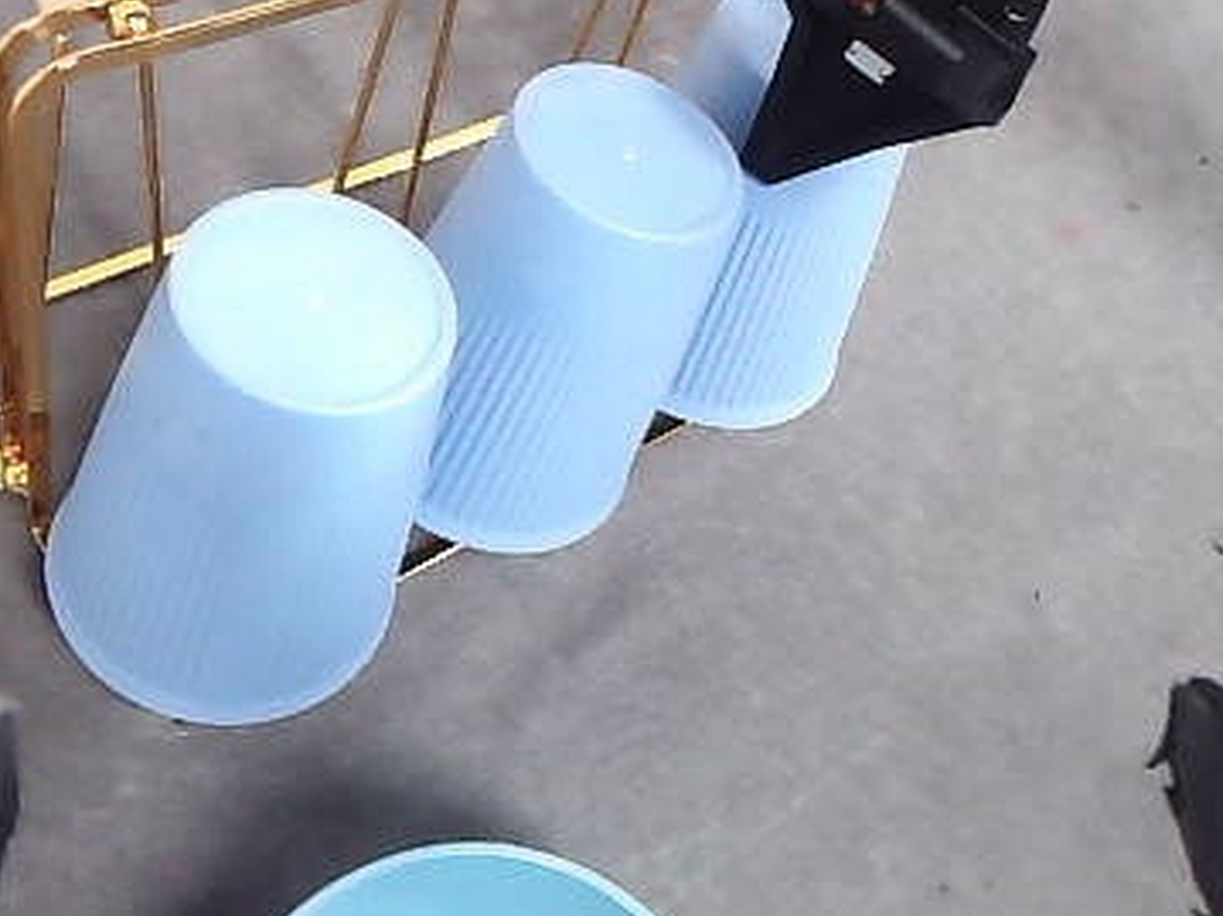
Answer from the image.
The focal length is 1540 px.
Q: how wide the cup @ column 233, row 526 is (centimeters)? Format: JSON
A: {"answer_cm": 6.7}
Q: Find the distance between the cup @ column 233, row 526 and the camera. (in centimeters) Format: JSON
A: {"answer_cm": 30.9}
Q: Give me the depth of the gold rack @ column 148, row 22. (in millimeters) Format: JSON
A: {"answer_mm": 294}
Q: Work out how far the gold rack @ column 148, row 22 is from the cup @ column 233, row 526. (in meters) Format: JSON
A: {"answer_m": 0.099}
